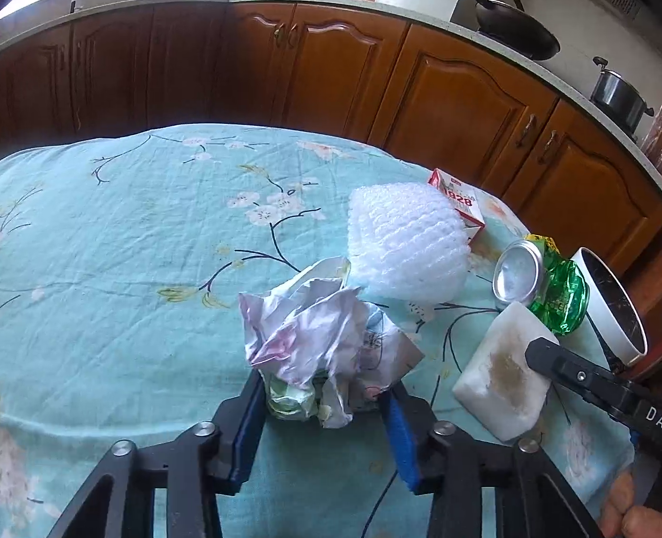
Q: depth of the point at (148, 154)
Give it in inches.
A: about 10.5 inches
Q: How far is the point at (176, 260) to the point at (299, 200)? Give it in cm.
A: about 12.2 centimeters
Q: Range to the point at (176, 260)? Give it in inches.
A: about 7.2 inches
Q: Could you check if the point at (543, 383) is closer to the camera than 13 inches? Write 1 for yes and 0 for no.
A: 1
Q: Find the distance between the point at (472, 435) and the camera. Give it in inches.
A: about 5.8 inches
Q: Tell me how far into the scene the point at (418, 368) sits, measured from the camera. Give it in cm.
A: about 17.2 centimeters
